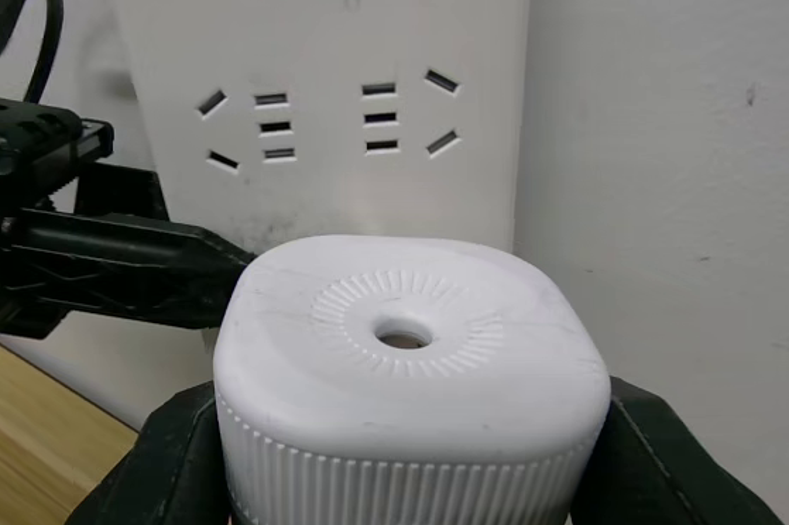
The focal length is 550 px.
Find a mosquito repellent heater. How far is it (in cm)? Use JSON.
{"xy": [411, 418], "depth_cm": 6.7}
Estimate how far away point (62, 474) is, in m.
0.383
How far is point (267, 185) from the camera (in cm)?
13.0
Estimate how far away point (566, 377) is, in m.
0.076
